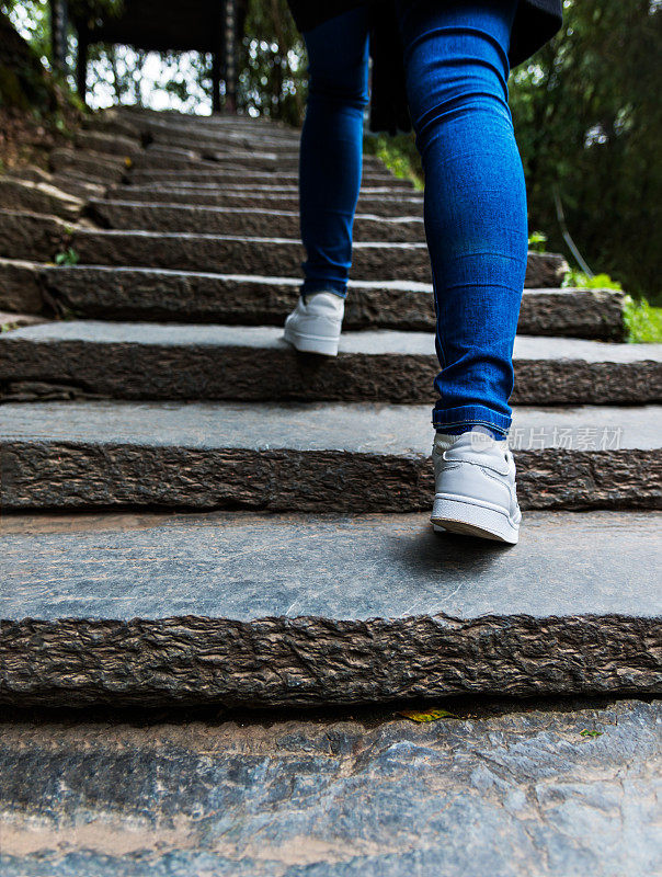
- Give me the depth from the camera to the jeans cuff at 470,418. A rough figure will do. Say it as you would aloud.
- Eighty centimetres.
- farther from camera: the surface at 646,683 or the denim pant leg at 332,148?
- The denim pant leg at 332,148.
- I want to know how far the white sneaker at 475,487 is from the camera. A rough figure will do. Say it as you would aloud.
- Eighty centimetres.
